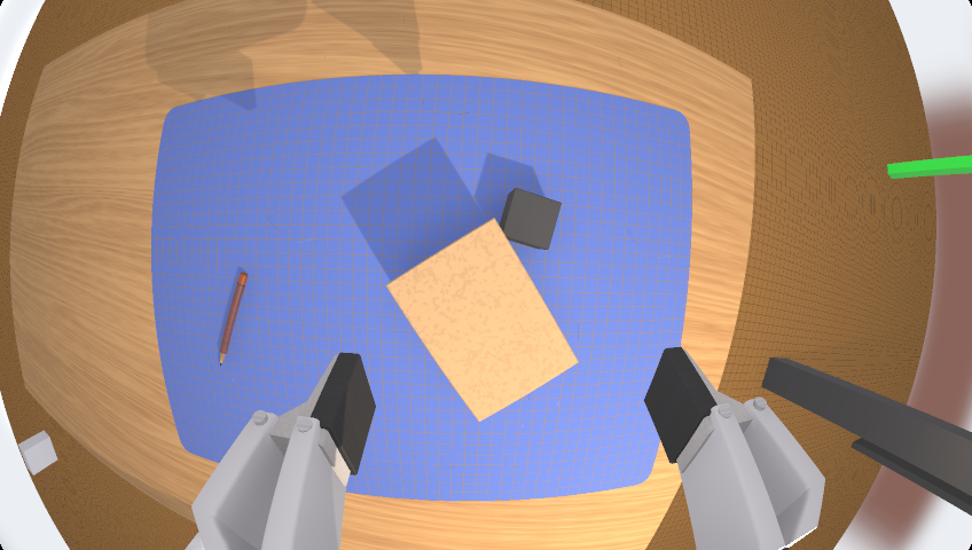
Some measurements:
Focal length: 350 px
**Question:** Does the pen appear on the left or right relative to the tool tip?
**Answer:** Left.

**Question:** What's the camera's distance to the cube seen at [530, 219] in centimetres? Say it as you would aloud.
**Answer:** Twenty-five centimetres.

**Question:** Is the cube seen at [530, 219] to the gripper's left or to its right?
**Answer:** Right.

